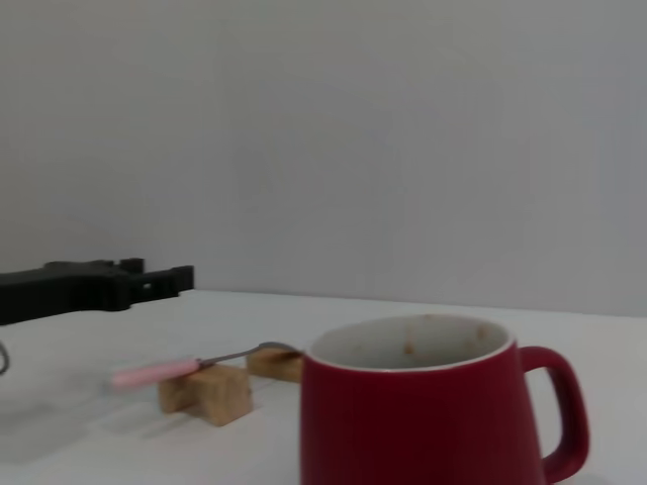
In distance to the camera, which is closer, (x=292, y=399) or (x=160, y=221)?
(x=292, y=399)

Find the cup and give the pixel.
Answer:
(425,409)

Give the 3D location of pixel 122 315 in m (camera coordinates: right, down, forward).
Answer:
(-0.268, 0.093, 0.794)

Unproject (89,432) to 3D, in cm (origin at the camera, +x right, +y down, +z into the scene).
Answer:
(-16.1, 12.7, 41.3)

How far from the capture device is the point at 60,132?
3.125 ft

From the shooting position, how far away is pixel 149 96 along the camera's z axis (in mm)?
835

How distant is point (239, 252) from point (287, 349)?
0.348 meters

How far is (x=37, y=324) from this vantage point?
2.612 feet

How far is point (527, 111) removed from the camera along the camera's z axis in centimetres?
55.9

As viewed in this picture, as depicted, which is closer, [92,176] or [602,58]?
[602,58]

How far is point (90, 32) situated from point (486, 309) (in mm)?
657

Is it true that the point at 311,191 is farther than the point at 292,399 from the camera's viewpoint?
Yes

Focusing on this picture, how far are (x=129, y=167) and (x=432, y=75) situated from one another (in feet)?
1.585

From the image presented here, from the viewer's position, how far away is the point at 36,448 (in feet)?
1.300

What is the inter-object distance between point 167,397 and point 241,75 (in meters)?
0.440

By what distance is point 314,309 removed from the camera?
70.4 cm

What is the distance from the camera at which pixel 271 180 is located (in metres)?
0.755

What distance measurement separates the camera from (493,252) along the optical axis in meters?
0.617
